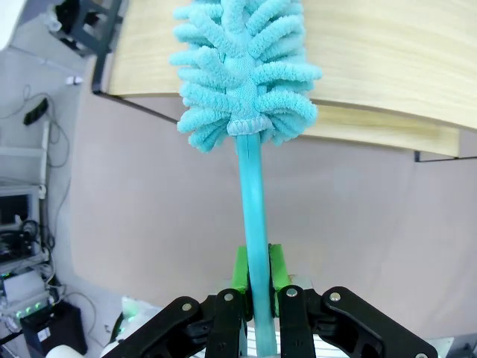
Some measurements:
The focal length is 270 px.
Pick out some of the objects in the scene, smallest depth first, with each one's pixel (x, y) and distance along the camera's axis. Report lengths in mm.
- wooden shelf: [393, 71]; 154 mm
- black box: [48, 328]; 1342 mm

